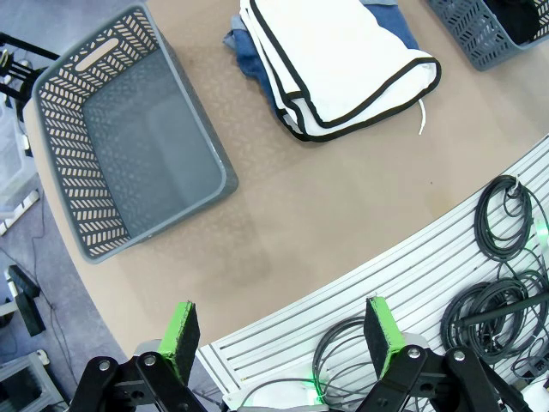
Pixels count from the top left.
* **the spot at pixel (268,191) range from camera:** 452 mm
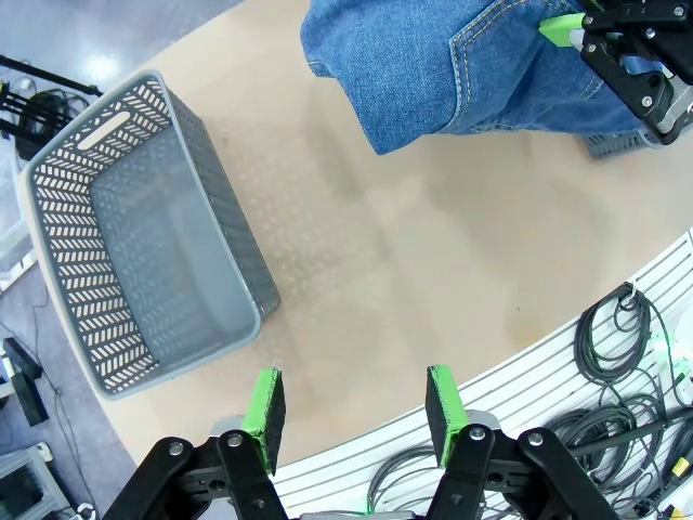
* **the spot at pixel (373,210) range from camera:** 458 mm
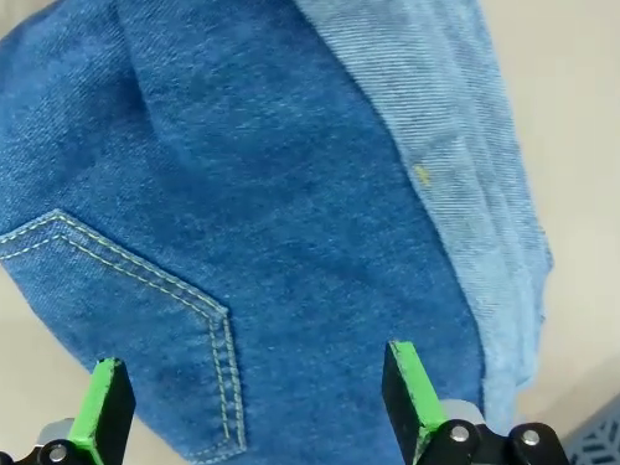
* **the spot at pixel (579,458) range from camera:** 225 mm
